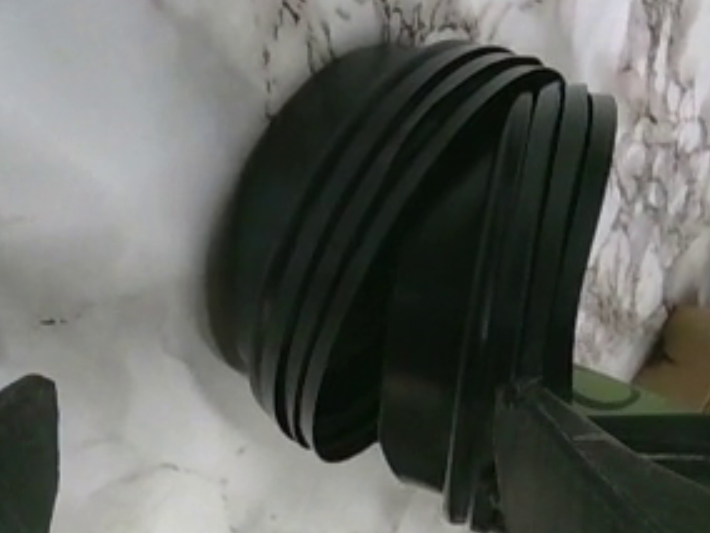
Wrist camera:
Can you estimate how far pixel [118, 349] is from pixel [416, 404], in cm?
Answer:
It's about 5.5cm.
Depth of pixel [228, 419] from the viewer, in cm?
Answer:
Around 21.7cm.
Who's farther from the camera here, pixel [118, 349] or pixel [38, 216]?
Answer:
pixel [118, 349]
